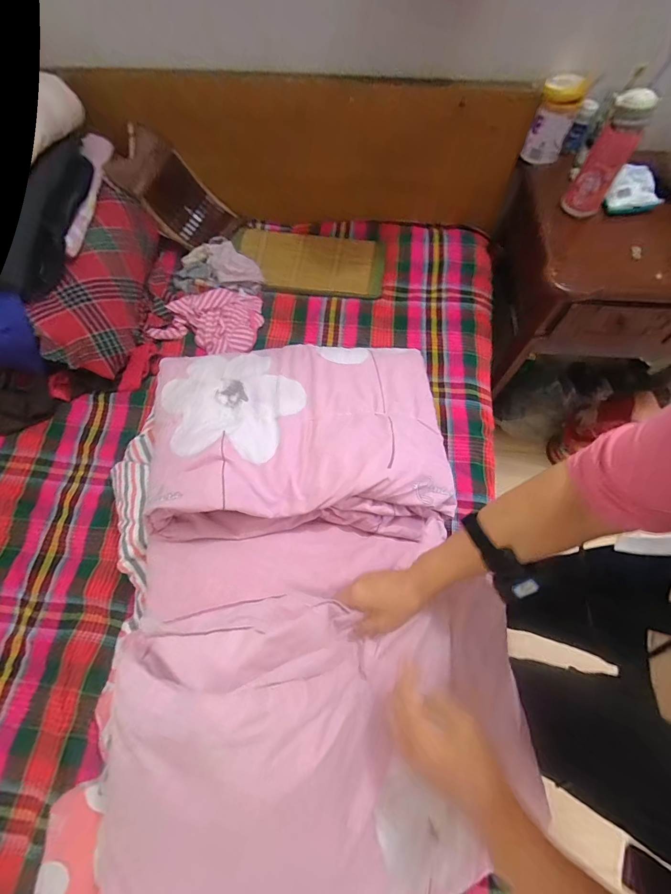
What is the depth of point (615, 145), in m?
0.749
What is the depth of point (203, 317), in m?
0.991
